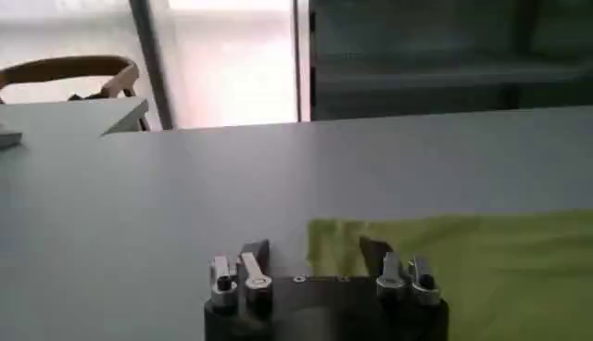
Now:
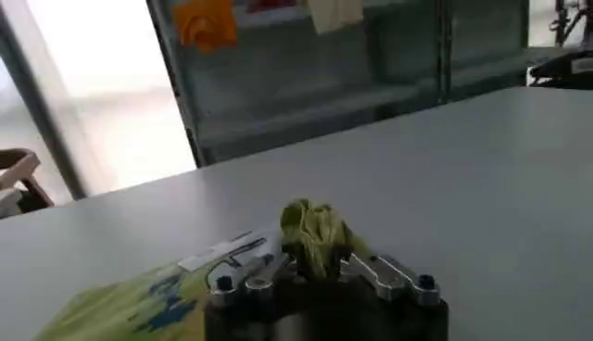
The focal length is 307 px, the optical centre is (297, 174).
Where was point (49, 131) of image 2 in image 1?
[149, 44]
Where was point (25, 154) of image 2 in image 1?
[127, 64]
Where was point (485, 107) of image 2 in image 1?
out of view
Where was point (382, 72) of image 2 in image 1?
[526, 43]
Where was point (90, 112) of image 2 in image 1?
[190, 31]
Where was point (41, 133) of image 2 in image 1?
[141, 45]
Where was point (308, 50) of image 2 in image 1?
[445, 0]
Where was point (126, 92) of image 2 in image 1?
[230, 15]
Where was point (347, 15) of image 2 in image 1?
out of view
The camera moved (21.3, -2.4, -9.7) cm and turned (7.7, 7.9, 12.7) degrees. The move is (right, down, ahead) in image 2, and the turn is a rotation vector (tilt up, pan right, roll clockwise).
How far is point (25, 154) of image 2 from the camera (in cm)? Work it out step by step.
Same point in image 1: (127, 64)
Lens distortion: small
Corrected for the turn = (127, 64) rotated by (-7.7, -7.9, -12.7) degrees = (56, 147)
Disparity in x = 56 - 25 = 31 px
Pixels from centre = 56 - 297 = -241 px
Depth = (focal length * move right - pixels from centre * move ahead) / disparity = (307 * 21.3 - (-241) * (-9.7)) / 31 = (6539.1 - 2337.7) / 31 = 4201.4 / 31 = 135.5 cm
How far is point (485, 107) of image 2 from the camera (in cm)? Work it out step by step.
Same point in image 1: out of view, so can't triangulate
Depth ≈ 62.1 cm
